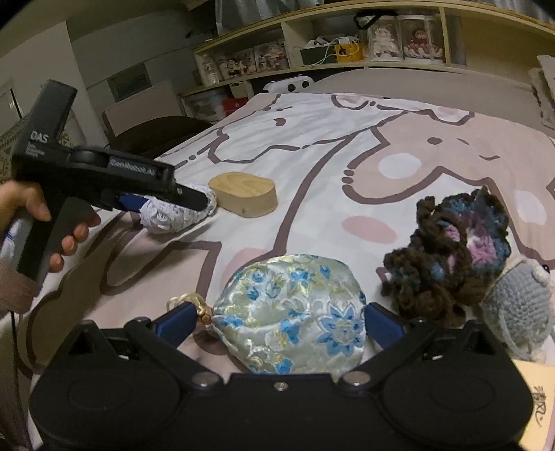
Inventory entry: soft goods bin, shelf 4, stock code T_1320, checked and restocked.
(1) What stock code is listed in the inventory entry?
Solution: T_1320
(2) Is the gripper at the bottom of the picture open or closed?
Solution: Open
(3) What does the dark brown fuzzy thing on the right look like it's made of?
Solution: Yarn or fuzzy fabric
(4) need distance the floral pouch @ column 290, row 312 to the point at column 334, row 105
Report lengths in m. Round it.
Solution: 0.46
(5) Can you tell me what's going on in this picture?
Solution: A black gripper reaches toward a patterned item on a table covered with a brown-and-white cloth, while a person's hand holds another black device near a crinkled, light-coloured item on the left.
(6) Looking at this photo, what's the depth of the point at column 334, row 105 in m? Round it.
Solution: 0.46
